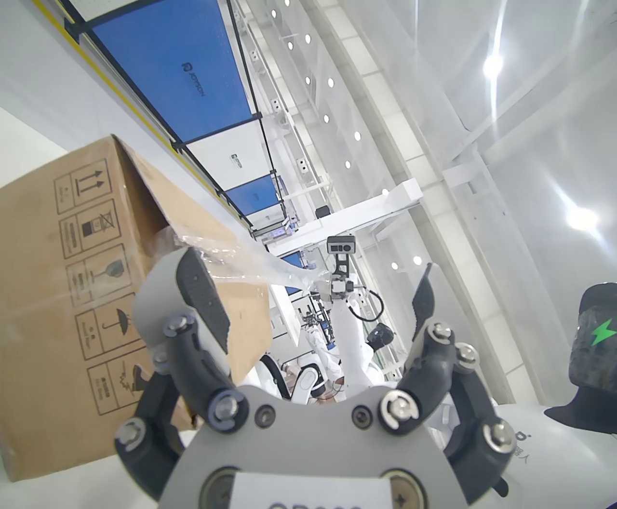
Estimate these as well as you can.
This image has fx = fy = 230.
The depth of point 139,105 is 6.8 ft.
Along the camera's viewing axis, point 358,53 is 15.1 ft out.
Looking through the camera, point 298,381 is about 6.4 ft away.
